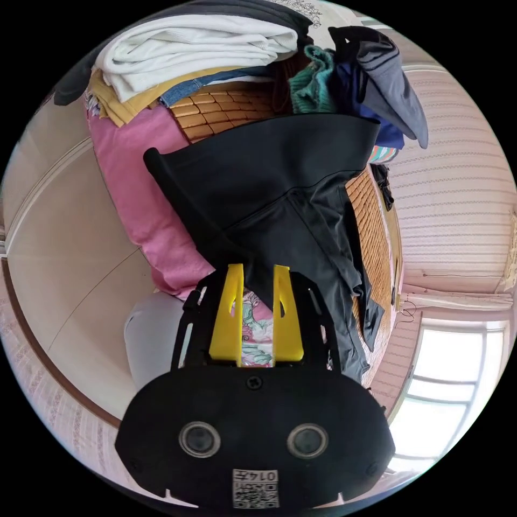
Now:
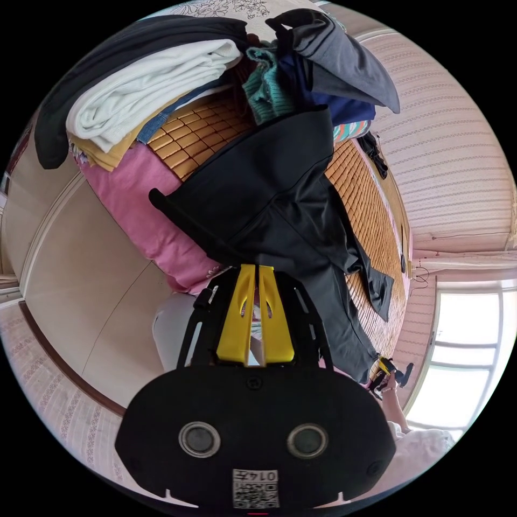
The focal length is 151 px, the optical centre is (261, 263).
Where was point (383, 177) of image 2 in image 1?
[388, 209]
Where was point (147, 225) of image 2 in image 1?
[142, 199]
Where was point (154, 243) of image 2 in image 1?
[145, 224]
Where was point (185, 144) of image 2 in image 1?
[211, 119]
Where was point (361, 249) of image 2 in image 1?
[365, 273]
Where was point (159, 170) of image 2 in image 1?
[173, 138]
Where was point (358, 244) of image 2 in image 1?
[363, 267]
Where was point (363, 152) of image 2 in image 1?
[375, 181]
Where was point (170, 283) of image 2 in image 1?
[155, 279]
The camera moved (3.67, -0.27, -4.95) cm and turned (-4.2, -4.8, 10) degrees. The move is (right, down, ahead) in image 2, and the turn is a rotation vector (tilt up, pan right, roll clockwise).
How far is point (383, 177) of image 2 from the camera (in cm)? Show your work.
In image 1: (388, 209)
Lens distortion: too large to triangulate
Estimated depth ≈ 87.2 cm
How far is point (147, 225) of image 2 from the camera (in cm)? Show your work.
In image 1: (142, 199)
Lens distortion: too large to triangulate
Estimated depth ≈ 19.7 cm
